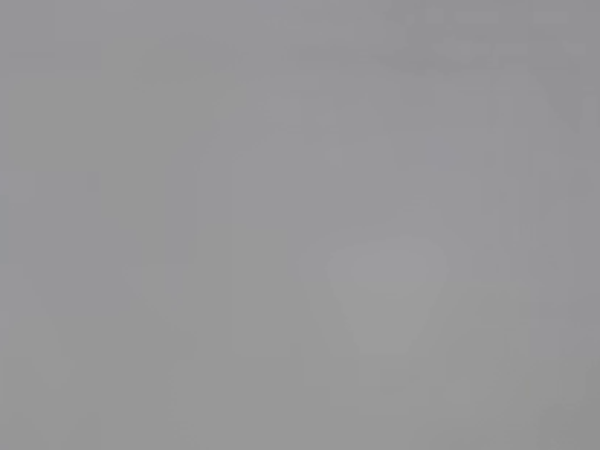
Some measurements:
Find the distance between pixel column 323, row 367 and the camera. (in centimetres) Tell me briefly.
Looking through the camera, pixel column 323, row 367 is about 26.1 cm away.
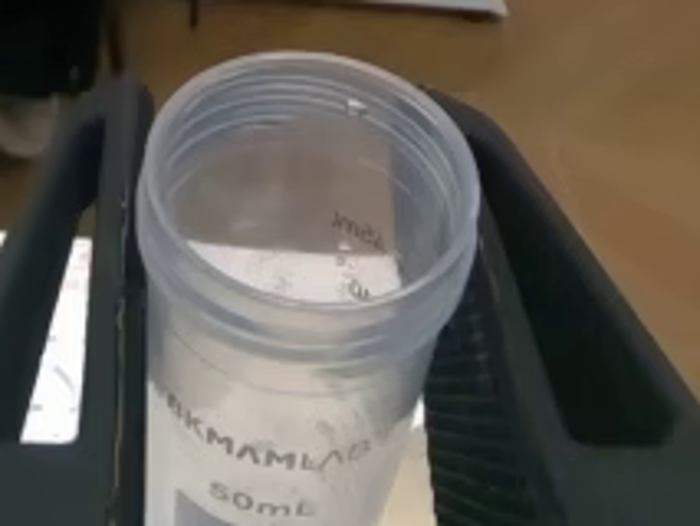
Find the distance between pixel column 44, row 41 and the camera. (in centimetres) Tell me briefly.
Looking through the camera, pixel column 44, row 41 is about 97.0 cm away.
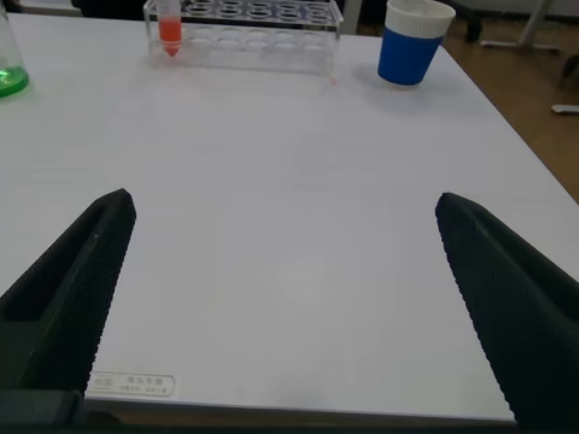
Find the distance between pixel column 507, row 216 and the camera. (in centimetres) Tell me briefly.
Looking through the camera, pixel column 507, row 216 is about 35.3 cm away.
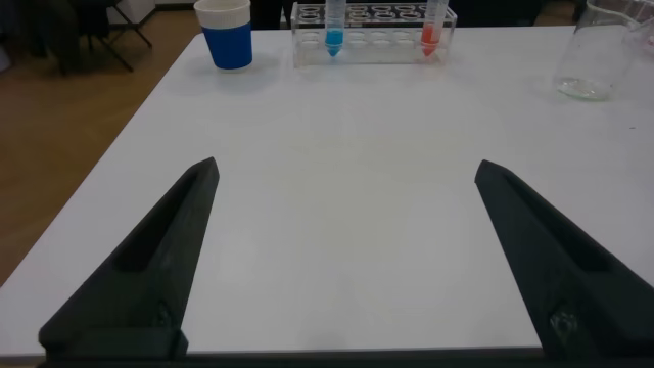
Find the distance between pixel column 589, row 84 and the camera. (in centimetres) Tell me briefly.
Looking through the camera, pixel column 589, row 84 is about 41.2 cm away.
